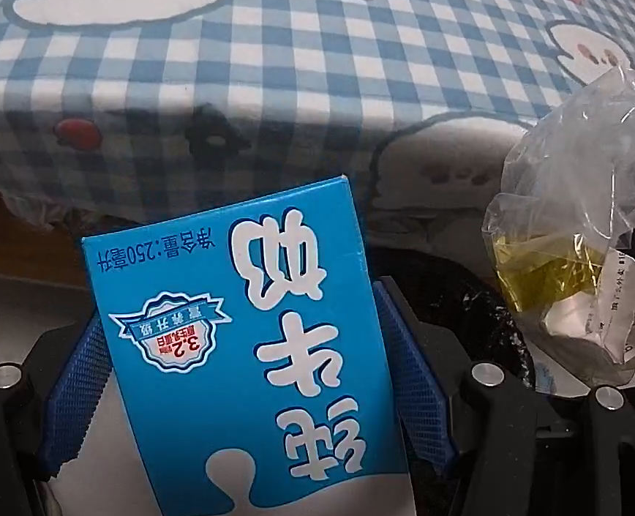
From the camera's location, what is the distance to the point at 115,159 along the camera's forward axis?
0.638 feet

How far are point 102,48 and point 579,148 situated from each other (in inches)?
8.13

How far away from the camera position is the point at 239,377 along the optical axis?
9.7cm

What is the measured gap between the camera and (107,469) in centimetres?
49.3

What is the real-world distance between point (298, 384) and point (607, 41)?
14.43 inches

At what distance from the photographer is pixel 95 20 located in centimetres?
17.8

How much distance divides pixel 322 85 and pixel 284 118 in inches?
0.98

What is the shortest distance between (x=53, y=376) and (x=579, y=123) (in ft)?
0.59

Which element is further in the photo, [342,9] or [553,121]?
[342,9]

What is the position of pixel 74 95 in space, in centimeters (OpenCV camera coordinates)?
(-10.3, -6.7, 16.2)

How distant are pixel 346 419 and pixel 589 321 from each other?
8.7cm

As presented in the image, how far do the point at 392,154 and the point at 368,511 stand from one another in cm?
15.7

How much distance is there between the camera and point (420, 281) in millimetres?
413

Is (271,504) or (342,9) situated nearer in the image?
(271,504)

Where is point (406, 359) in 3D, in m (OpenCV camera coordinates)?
(0.020, 0.023, 0.097)

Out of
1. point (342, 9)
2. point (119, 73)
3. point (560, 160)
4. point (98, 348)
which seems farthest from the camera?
point (342, 9)

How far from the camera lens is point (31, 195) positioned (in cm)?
22.4

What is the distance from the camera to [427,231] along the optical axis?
405 mm

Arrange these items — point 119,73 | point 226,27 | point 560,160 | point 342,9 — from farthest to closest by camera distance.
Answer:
point 342,9, point 226,27, point 119,73, point 560,160

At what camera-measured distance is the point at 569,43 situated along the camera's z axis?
26.3 centimetres

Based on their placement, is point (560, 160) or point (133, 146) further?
point (133, 146)

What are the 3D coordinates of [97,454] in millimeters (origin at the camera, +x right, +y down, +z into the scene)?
(-268, 268, 496)

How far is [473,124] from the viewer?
0.20 meters
